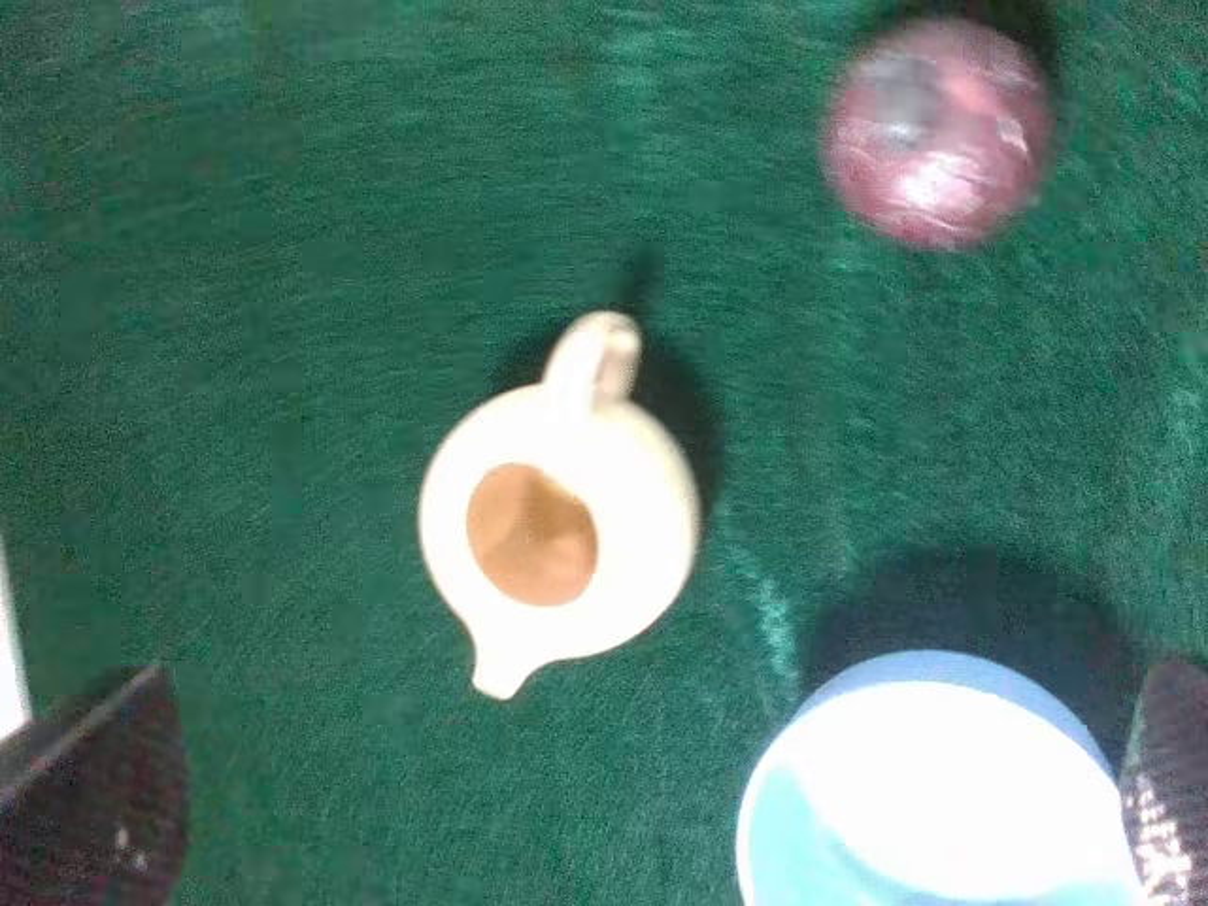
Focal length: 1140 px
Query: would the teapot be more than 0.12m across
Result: nope
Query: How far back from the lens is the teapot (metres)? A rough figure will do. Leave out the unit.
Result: 0.36
